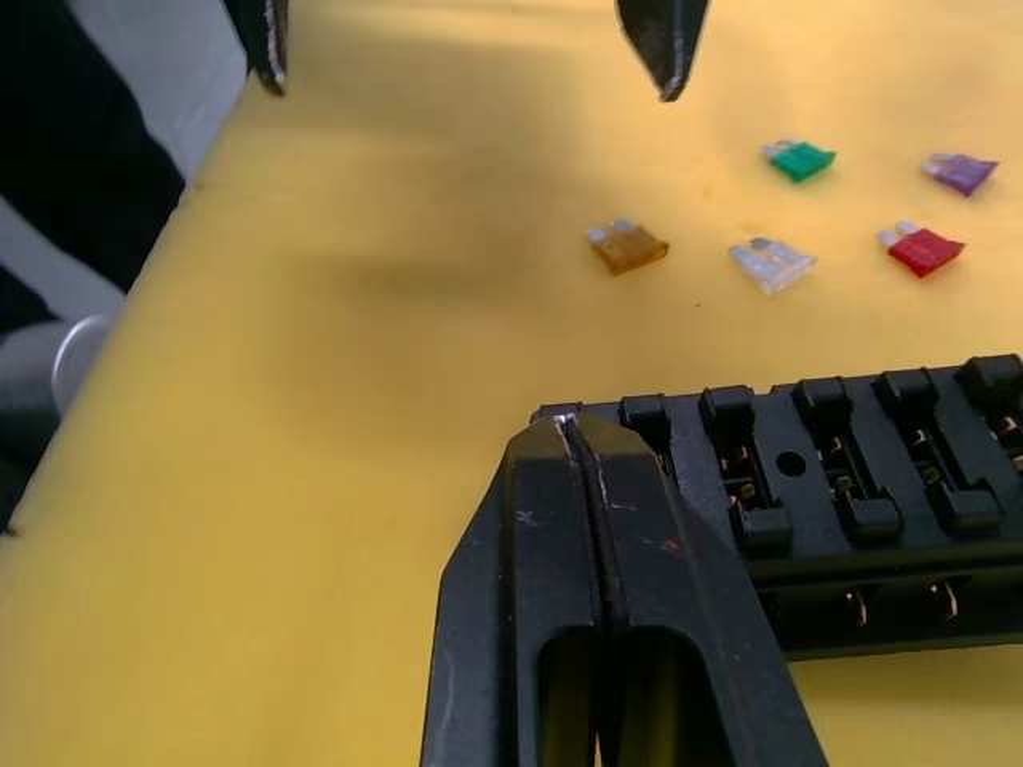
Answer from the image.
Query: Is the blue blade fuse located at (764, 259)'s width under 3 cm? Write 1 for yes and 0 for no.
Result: 1
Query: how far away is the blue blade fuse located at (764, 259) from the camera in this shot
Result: 18.2 cm
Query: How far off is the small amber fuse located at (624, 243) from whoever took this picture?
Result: 18.0 cm
